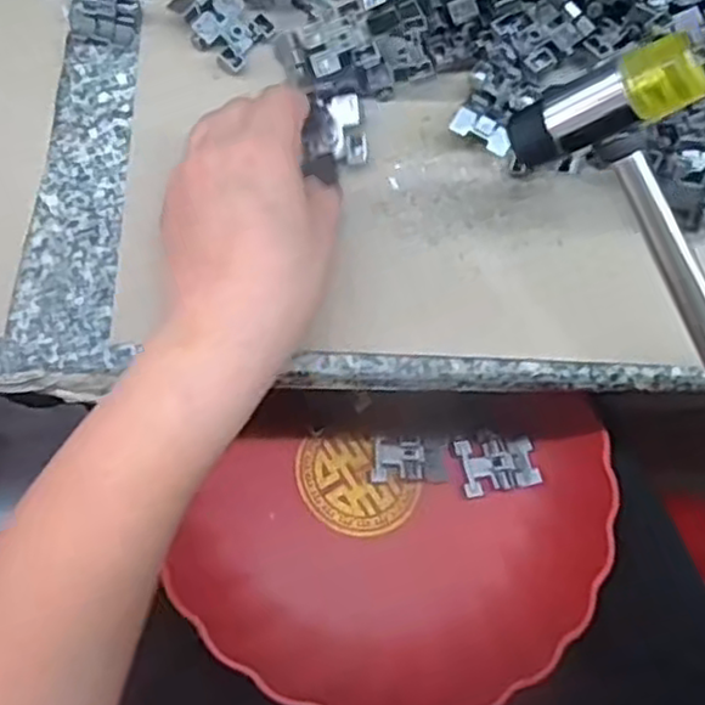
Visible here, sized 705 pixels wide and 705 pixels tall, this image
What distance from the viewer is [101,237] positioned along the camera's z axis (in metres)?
0.352

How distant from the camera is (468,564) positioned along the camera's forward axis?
467 millimetres

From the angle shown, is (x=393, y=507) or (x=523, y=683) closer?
(x=523, y=683)

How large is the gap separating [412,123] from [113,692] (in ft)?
0.888

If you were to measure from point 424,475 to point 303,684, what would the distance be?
130 mm

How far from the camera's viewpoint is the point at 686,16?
14.77 inches

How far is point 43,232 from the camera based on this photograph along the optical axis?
13.78 inches

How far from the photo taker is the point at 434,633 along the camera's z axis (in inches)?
17.61

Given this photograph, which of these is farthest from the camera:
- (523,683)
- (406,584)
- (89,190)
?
(406,584)

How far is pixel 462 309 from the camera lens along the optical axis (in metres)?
0.362

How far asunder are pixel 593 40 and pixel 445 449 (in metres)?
0.235

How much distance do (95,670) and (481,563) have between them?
0.779ft

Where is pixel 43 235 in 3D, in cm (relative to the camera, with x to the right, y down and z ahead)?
(-14.2, -5.3, 35.0)

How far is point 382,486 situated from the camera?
477 mm

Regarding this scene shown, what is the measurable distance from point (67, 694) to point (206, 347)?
0.129 m

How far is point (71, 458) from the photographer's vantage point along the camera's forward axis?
285 millimetres

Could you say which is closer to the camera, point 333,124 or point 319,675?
point 333,124

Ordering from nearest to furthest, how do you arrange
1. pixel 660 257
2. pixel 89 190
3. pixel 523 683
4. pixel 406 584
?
pixel 660 257 → pixel 89 190 → pixel 523 683 → pixel 406 584

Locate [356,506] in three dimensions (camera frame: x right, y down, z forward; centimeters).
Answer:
(0.1, 8.6, 47.1)

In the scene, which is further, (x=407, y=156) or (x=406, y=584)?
(x=406, y=584)

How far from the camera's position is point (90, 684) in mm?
293

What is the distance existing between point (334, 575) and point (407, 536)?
47mm

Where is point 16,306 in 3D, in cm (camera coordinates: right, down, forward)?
(-15.0, -2.0, 34.2)
